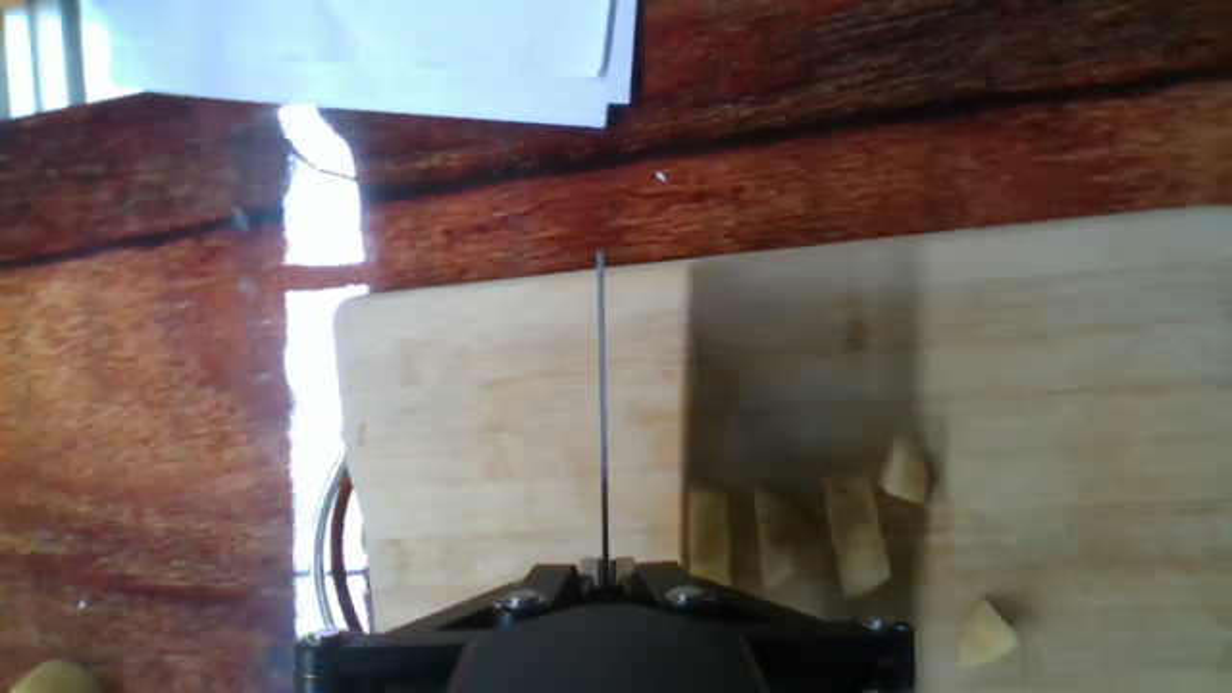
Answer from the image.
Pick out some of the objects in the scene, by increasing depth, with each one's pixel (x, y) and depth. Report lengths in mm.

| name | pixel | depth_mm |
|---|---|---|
| wooden cutting board | [1067, 387] | 297 |
| potato piece | [859, 545] | 298 |
| potato piece | [905, 470] | 306 |
| potato piece | [986, 636] | 308 |
| potato piece | [784, 534] | 315 |
| potato piece | [709, 536] | 321 |
| white paper sheet | [557, 62] | 339 |
| wooden cutting board | [472, 410] | 340 |

